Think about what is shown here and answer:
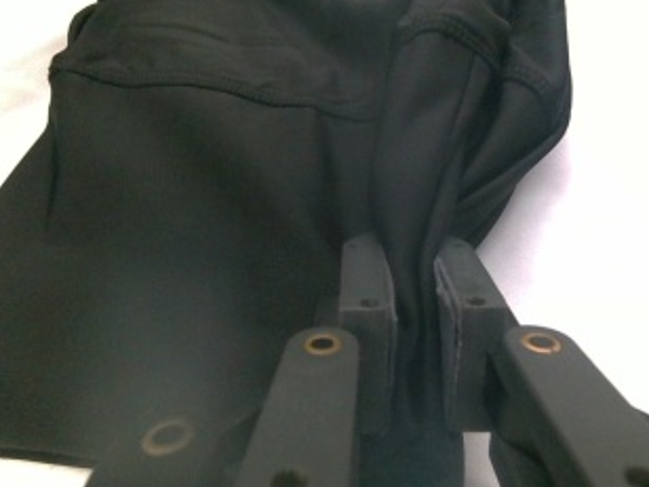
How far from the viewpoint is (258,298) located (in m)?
0.140

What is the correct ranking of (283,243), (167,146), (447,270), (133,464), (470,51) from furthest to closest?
(167,146), (283,243), (470,51), (447,270), (133,464)

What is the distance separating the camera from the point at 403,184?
105 millimetres

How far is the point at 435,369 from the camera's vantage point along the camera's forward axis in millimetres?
90

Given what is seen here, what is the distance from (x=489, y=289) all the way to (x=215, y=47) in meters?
0.153

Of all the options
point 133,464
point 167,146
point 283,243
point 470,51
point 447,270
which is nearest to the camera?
point 133,464

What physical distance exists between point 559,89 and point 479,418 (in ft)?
0.294

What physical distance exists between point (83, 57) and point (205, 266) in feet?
0.365

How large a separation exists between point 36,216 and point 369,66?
13.5 cm

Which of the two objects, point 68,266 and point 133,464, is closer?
point 133,464

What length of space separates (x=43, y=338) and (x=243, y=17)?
0.139 meters

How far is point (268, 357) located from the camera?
12.8cm

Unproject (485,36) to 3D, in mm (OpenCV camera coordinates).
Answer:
(45, -58, 125)

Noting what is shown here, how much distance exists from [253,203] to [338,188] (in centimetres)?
2.9

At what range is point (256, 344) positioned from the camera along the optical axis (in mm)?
131

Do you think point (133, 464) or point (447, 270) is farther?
point (447, 270)

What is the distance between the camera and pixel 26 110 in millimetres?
212

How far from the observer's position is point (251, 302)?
0.139 metres

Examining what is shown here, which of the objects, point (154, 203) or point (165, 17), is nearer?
point (154, 203)

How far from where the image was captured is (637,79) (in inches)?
6.11

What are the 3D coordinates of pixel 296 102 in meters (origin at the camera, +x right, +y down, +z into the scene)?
(-0.010, -0.052, 0.169)

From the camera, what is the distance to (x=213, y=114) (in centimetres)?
17.1

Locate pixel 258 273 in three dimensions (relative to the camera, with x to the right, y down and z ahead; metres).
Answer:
(-0.020, 0.009, 0.144)
